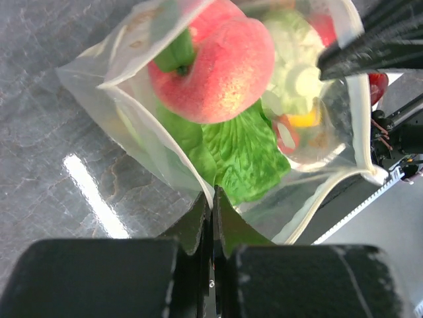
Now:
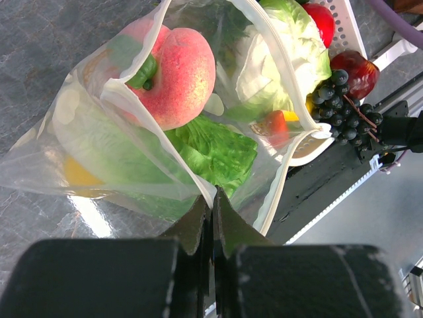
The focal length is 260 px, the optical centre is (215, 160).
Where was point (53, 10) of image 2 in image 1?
[83, 32]
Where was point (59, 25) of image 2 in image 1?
[87, 44]
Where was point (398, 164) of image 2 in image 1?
[422, 174]
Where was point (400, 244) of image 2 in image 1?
out of view
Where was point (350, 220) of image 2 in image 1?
[371, 231]
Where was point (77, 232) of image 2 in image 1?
[98, 231]
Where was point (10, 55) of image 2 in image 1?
[46, 71]
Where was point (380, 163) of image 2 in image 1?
[402, 173]
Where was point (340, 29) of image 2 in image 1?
hidden
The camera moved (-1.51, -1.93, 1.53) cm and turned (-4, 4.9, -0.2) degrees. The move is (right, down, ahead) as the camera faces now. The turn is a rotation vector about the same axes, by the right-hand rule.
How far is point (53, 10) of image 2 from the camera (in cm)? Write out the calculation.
Match in image 1: (83, 32)
Lens distortion: small
Without the rotation = (83, 32) rotated by (4, -4.9, 0.2) degrees = (48, 1)
Disparity in y = 1 - 10 = -9 px, too small to triangulate
Depth by eye ≈ 28.8 cm
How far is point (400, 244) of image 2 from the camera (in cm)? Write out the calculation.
Match in image 1: out of view, so can't triangulate
Depth by eye ≈ 71.5 cm
